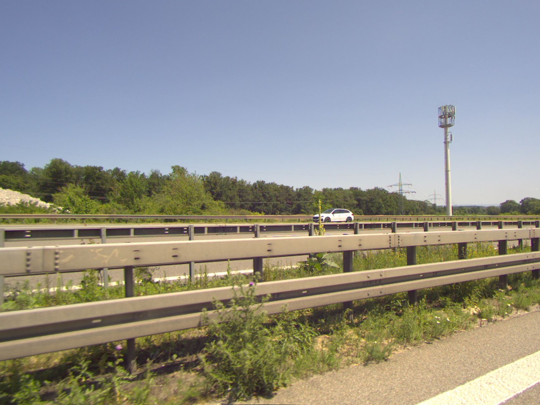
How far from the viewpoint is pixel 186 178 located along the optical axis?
56.3 m

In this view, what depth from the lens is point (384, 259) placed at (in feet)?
21.2

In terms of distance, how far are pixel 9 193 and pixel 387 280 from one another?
63.2 meters

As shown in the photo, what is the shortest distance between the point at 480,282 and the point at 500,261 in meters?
0.74

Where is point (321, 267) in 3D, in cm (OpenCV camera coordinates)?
(95, 117, 617)

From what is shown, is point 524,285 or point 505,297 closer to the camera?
point 505,297

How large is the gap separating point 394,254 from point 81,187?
77.3 m

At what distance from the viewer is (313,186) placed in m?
61.6

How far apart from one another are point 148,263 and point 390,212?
41.1 m

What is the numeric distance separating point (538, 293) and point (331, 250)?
4314mm

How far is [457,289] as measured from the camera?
5297 mm

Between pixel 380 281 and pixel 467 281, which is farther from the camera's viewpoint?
pixel 467 281

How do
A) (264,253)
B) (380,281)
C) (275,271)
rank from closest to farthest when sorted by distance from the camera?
(264,253), (380,281), (275,271)

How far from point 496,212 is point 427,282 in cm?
6878

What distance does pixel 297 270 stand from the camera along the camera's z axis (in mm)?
6488

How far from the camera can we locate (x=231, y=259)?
3335mm

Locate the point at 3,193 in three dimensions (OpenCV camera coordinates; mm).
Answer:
(-41222, -1374, 50812)

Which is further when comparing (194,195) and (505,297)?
(194,195)

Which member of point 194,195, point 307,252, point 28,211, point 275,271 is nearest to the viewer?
point 307,252

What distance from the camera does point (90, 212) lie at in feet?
86.4

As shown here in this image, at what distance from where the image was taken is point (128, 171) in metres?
61.2

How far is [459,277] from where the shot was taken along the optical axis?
4.97 meters

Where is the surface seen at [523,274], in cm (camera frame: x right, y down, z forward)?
(554, 151, 733)
